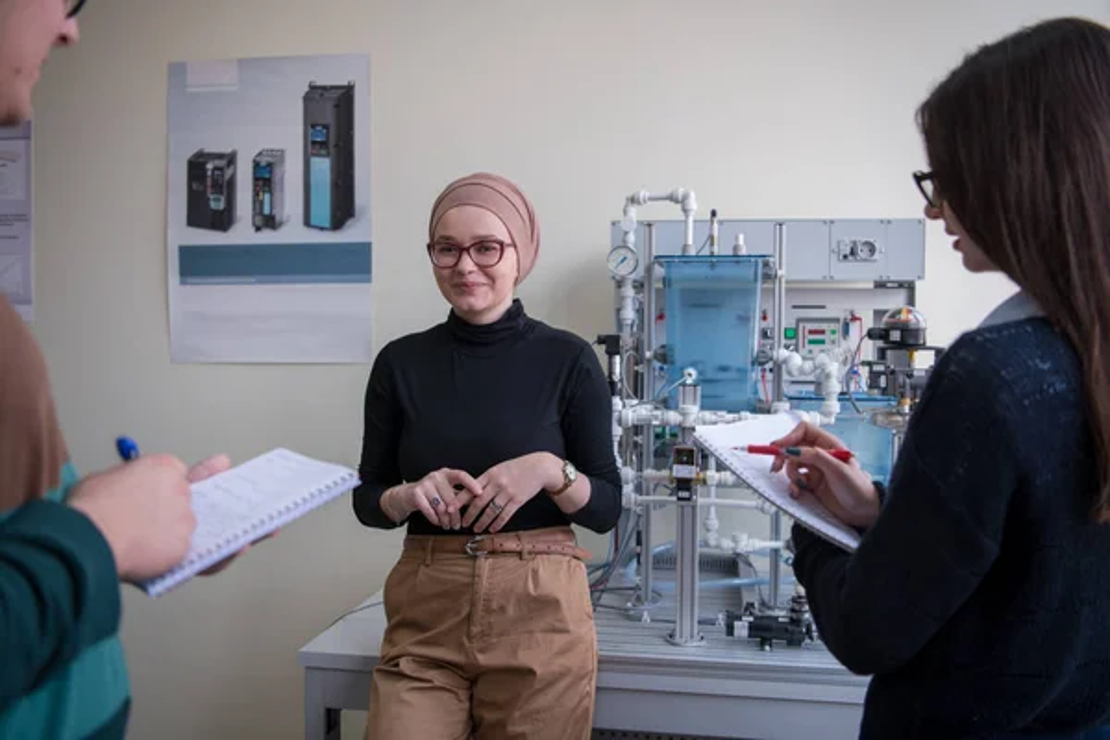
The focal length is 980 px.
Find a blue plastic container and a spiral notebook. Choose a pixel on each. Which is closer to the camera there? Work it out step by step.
Blue plastic container: at (715, 326), depth: about 204.4 cm
Spiral notebook: at (252, 507), depth: about 96.3 cm
Depths: 96.3 < 204.4
Closer: spiral notebook
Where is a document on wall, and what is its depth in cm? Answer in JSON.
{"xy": [271, 209], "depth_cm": 257.5}
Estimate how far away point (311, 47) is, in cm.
256.8
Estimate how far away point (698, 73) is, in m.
2.410
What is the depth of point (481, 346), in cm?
165.2
